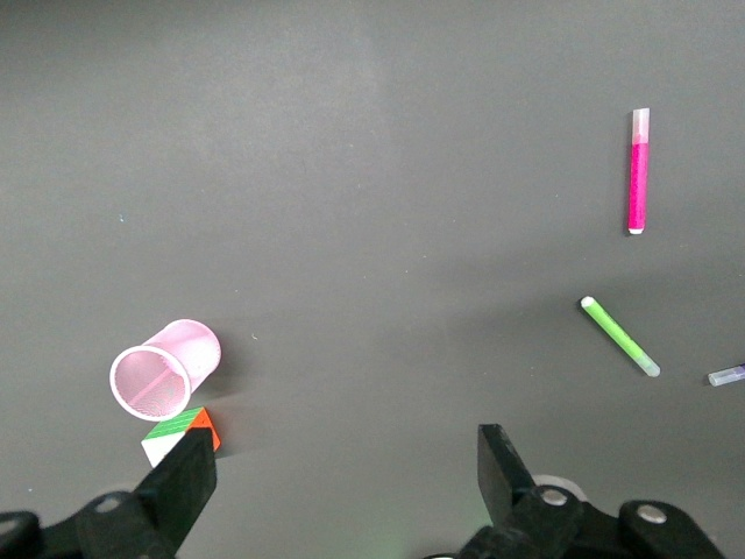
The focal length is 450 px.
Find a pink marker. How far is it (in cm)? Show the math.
Location: (640, 134)
Endpoints: (636, 233), (641, 109)
Span in pixels = sqrt((641 - 636)**2 + (233 - 109)**2) = 124 px
Real span ~ 13.1 cm
Distance = focal length * real span / span in pixels = 450 * 13.1 / 124 = 47.5 cm
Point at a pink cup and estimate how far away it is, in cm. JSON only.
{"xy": [156, 375], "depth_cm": 54.5}
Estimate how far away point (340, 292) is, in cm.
55.0
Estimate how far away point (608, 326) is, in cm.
52.5
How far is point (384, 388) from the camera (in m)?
0.580
